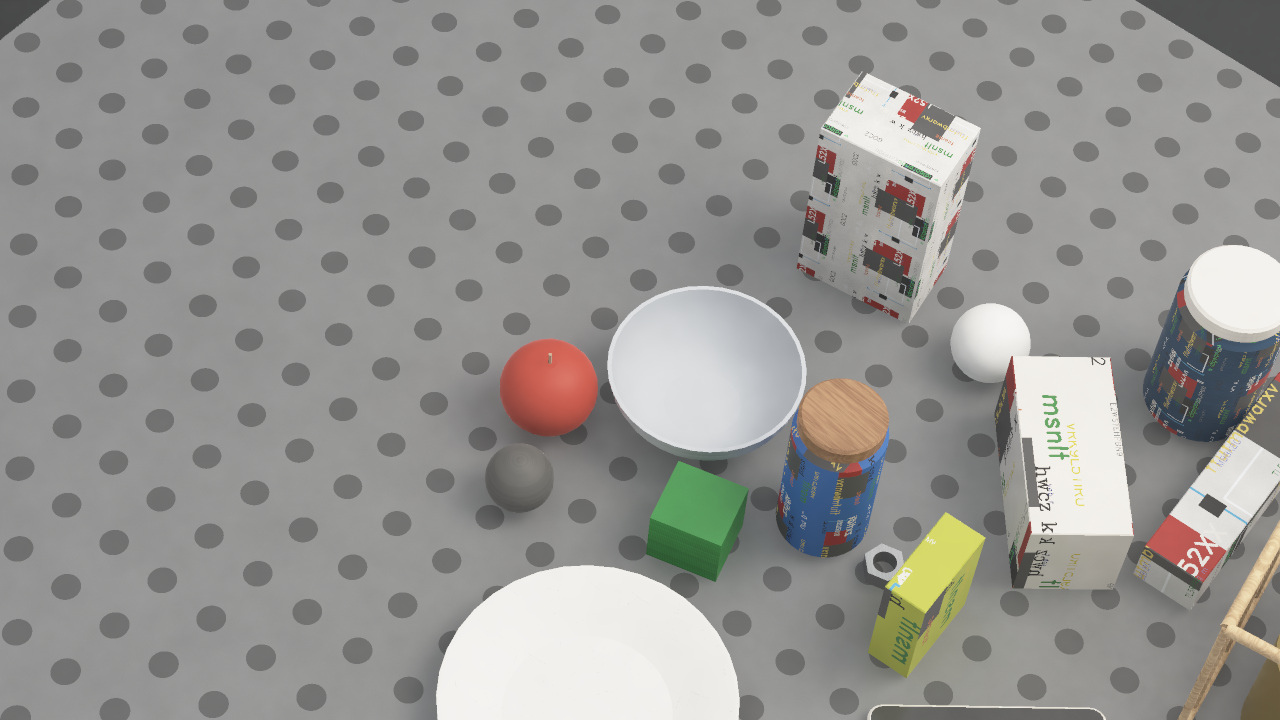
- depth of the block seen at column 696, row 521 (feet): 6.1
- more remote of the jar seen at column 832, row 467 and the surface at column 766, row 55: surface at column 766, row 55
- distance camera to the box seen at column 886, row 196 (feet): 6.3
- distance camera to the ball seen at column 989, row 341 (feet): 6.4
